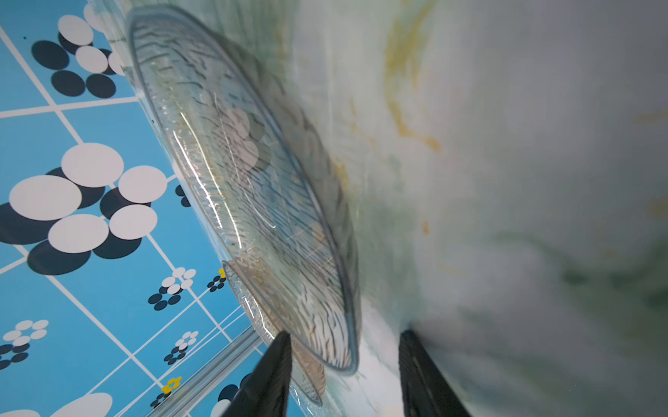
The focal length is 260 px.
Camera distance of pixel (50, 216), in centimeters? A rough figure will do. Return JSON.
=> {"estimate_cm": 32}
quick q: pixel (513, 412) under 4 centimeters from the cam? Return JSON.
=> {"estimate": false}
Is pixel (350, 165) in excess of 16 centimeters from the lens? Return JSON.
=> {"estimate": false}
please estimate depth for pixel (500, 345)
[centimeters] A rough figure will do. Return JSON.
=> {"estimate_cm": 7}
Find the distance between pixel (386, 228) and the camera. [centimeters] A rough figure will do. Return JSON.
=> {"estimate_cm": 8}
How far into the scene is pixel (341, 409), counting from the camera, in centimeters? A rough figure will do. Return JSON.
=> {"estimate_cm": 25}
